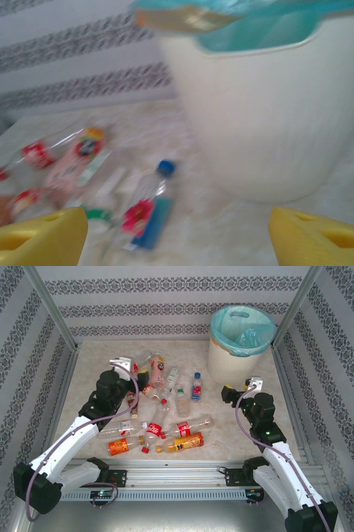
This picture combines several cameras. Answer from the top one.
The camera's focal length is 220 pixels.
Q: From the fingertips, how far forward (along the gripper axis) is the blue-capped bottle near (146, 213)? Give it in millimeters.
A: 155
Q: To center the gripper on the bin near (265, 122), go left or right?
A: right
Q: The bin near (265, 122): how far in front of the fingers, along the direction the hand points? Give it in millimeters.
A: 126
